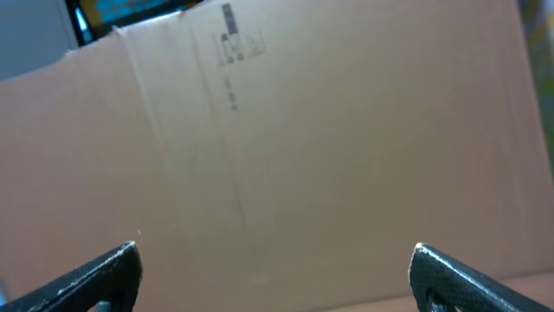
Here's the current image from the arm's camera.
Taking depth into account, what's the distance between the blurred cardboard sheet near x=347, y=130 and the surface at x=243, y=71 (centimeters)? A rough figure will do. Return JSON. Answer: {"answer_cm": 27}
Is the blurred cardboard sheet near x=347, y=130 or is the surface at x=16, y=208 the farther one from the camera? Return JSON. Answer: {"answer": "surface at x=16, y=208"}
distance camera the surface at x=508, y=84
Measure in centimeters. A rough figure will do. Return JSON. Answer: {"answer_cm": 57}
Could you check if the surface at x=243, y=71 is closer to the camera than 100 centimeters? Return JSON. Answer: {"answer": true}
